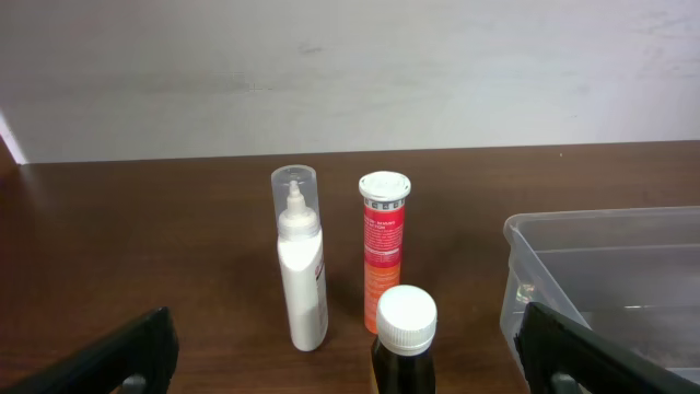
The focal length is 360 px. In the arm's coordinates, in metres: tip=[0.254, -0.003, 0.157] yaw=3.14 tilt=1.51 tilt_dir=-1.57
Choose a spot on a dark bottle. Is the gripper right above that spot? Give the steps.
Dark bottle: at (407, 311)
Spot straight below the gripper: below the picture
Gap right in the picture ≈ 0.028 m
Gap up in the picture ≈ 0.059 m
Picture right, in the arm's axes = (cos(yaw), sin(yaw)) = (cos(3.14), sin(3.14)) = (-1.000, 0.002)
Picture up, in the arm's axes = (-sin(yaw), cos(yaw)) = (-0.002, -1.000)
Move = gap right · picture right + gap up · picture up = 0.028 · (-1.000, 0.002) + 0.059 · (-0.002, -1.000) = (-0.028, -0.059) m
New position = tip + move = (0.254, -0.003) + (-0.028, -0.059) = (0.226, -0.062) m
Length of the move = √((-0.028)² + (-0.059)²) = 0.065 m
Lined up (within 0.02 m)? 0.065 ≥ 0.02, so no
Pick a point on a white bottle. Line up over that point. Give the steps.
White bottle: at (300, 241)
Spot straight below the gripper: below the picture
Gap right in the picture ≈ -0.035 m
Gap up in the picture ≈ 0.130 m
Picture right, in the arm's axes = (cos(yaw), sin(yaw)) = (cos(3.14), sin(3.14)) = (-1.000, 0.002)
Picture up, in the arm's axes = (-sin(yaw), cos(yaw)) = (-0.002, -1.000)
Move = gap right · picture right + gap up · picture up = -0.035 · (-1.000, 0.002) + 0.130 · (-0.002, -1.000) = (0.035, -0.130) m
New position = tip + move = (0.254, -0.003) + (0.035, -0.130) = (0.289, -0.133) m
Length of the move = √(0.035² + (-0.130)²) = 0.135 m
Lined up before the move (within 0.02 m)? 0.135 ≥ 0.02, so no
